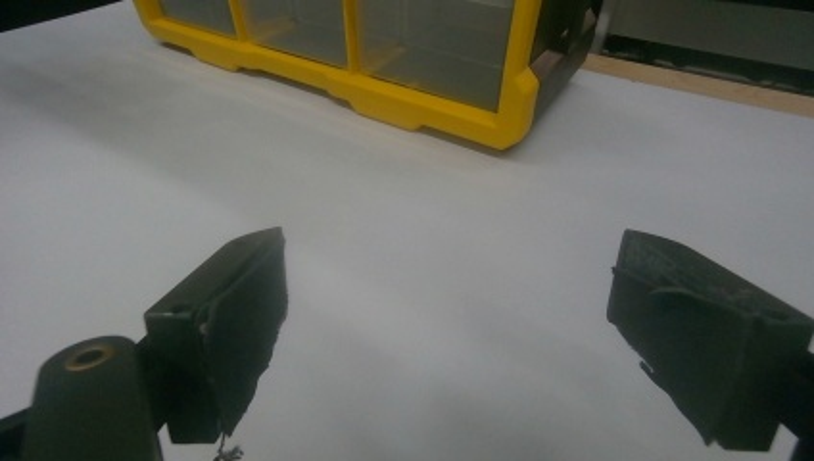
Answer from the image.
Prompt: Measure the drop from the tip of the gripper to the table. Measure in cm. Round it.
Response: The tips are 7 cm up.

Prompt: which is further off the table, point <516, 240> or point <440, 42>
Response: It's point <440, 42>.

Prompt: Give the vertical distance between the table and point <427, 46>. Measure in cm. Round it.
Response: It's 5 cm up.

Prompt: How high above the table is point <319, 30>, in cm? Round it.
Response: Its height is 5 cm.

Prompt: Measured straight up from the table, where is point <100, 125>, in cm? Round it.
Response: Its height is 0 cm.

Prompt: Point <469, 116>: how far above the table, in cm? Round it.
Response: Its height is 2 cm.

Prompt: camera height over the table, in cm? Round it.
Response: It's 16 cm up.

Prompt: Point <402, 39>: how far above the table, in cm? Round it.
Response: Its height is 6 cm.

